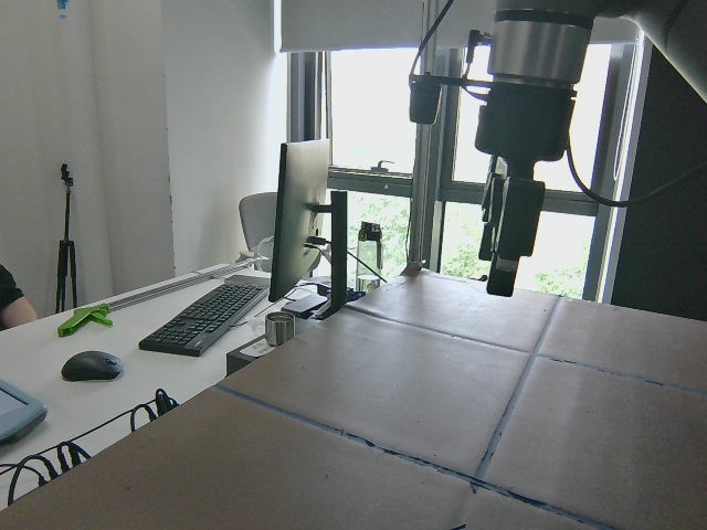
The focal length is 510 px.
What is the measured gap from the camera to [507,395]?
0.784m

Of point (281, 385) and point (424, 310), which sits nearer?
point (281, 385)

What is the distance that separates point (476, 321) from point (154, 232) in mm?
1744

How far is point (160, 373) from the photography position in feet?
3.255

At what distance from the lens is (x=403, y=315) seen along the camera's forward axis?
3.598 ft

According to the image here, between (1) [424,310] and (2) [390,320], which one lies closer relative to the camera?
(2) [390,320]

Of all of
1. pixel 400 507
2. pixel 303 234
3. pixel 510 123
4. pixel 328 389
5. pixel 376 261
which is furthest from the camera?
pixel 376 261

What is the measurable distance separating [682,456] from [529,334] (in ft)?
1.300

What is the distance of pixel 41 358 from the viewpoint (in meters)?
1.030

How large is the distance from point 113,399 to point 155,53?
5.657ft

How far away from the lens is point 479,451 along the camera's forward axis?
64.3 centimetres

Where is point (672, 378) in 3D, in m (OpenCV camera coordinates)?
(0.538, 0.187, 0.866)

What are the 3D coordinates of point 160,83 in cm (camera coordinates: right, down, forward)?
(-81.2, -77.6, 215.7)

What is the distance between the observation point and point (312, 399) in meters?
0.745

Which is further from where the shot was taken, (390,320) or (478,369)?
(390,320)

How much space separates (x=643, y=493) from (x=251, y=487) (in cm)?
44.1

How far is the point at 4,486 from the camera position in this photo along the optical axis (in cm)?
66.4

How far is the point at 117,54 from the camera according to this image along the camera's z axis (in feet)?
7.238

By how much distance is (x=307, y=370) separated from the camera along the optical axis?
0.832 metres

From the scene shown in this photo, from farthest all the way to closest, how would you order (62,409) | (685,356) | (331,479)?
1. (685,356)
2. (62,409)
3. (331,479)

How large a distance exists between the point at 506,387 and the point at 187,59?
207.1cm

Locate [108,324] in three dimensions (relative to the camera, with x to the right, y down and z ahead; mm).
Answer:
(-574, 131, 1202)

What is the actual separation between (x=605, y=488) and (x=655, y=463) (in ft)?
0.332
